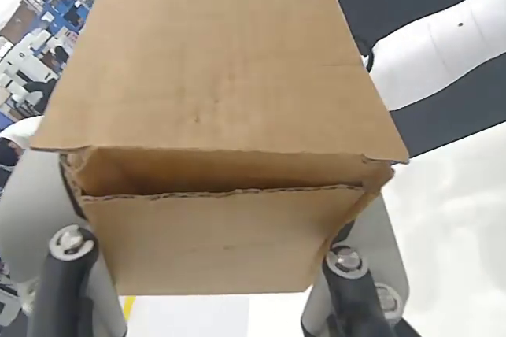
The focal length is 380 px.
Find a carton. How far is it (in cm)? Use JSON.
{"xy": [208, 101], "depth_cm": 9.0}
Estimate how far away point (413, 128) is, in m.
1.359
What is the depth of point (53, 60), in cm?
507.2
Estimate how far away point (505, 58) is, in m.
1.131
